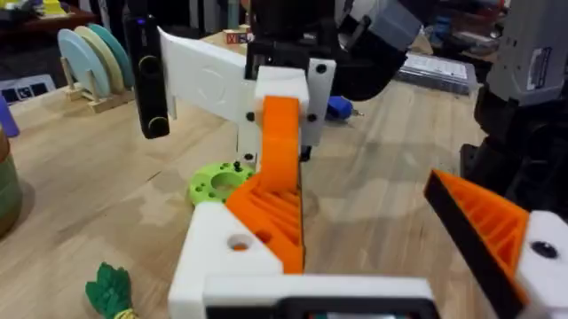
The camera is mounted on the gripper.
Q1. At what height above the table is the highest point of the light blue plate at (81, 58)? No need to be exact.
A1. 11 cm

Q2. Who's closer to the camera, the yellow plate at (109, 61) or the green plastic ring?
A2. the green plastic ring

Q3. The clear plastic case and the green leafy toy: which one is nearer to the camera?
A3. the green leafy toy

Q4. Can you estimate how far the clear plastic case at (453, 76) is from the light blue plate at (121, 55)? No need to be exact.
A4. 73 cm

